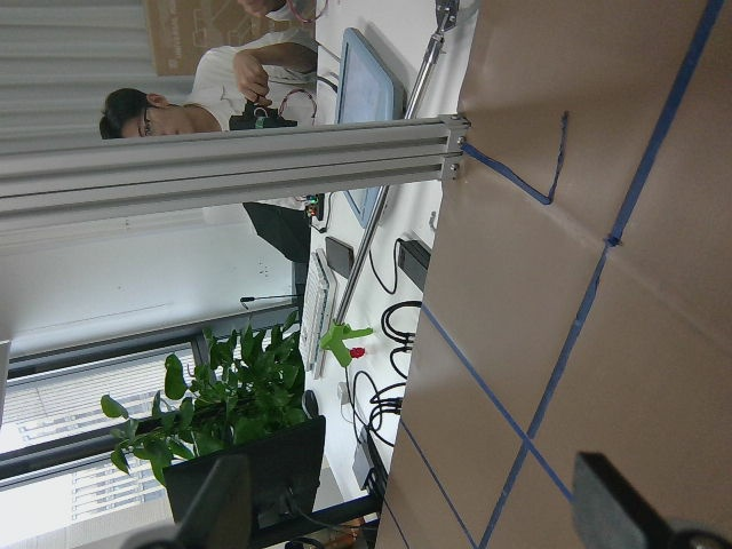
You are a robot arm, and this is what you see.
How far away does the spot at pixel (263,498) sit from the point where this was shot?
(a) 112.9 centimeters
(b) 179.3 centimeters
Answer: (a)
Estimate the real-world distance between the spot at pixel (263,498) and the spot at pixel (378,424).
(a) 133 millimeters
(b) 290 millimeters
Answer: (b)
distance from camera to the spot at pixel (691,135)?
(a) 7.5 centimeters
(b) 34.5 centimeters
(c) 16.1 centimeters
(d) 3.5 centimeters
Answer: (b)
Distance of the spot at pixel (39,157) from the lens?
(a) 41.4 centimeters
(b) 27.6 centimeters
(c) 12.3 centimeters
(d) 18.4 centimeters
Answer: (a)
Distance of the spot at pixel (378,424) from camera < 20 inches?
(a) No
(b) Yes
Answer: (a)
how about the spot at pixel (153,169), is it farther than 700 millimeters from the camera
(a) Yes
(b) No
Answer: (b)
